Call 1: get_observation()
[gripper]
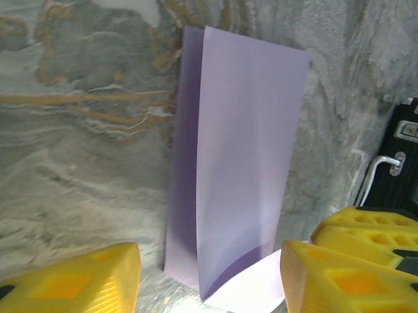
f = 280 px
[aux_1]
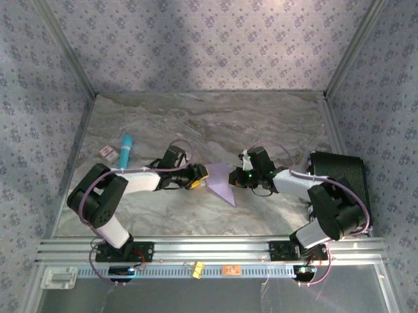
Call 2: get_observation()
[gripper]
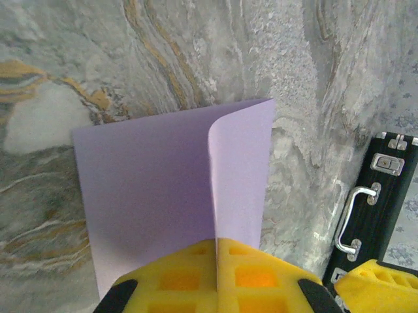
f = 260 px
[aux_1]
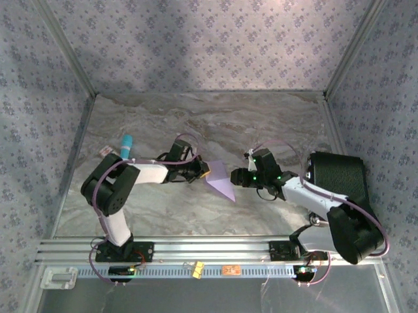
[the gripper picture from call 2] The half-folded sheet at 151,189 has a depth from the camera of 9 cm.
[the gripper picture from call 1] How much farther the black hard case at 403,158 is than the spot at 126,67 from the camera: 32 cm.
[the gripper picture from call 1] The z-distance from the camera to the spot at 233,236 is 15 cm.
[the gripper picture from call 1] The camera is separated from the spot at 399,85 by 40 cm.
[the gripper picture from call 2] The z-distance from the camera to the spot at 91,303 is 9 cm.
